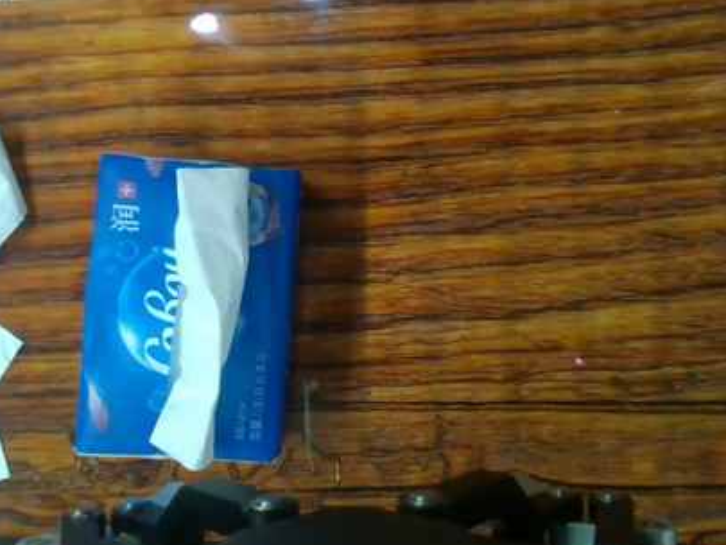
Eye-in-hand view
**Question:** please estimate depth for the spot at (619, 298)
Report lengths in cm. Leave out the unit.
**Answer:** 42.3

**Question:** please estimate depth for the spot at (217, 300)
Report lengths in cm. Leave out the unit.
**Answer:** 34.8

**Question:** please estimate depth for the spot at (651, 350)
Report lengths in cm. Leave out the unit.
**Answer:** 42.3

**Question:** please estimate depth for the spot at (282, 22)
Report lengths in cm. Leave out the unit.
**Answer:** 41.8

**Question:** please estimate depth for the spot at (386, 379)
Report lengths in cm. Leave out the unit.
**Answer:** 42.1

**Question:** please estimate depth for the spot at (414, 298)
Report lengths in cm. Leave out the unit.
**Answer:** 42.1

